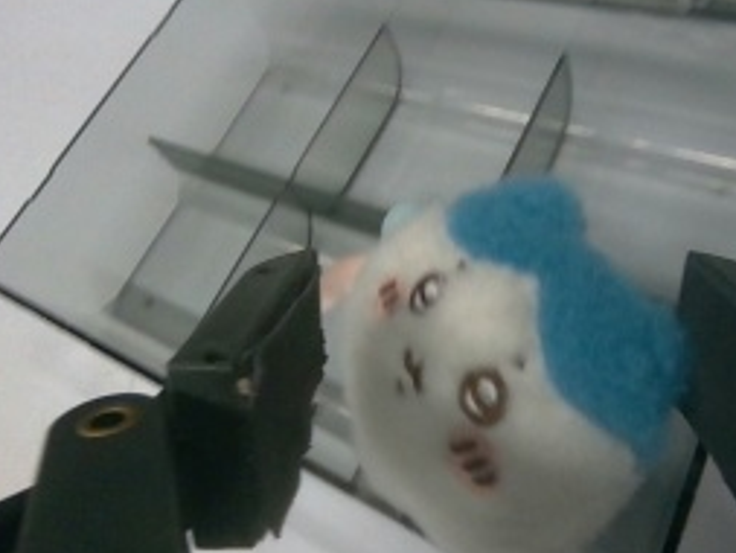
How distant is the small plush toy at 504,382 from the surface at 251,234?
=> 12.8 centimetres
hey which is further back, the surface at 728,97 or the small plush toy at 504,382
=> the surface at 728,97
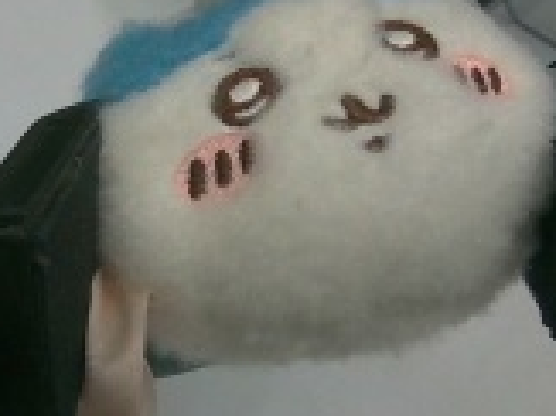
How distant is the white plush toy at 329,168 from the surface at 18,117?
=> 23.4 centimetres
hey which is further back, the surface at 165,114 or the surface at 509,329
=> the surface at 509,329
